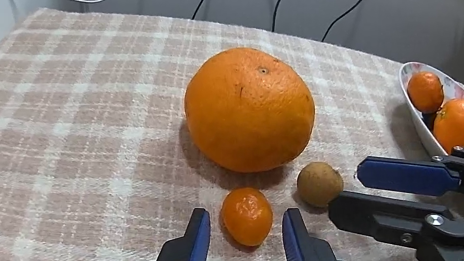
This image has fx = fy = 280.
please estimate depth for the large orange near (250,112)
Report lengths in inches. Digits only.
5.0
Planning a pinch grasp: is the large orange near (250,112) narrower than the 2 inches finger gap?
no
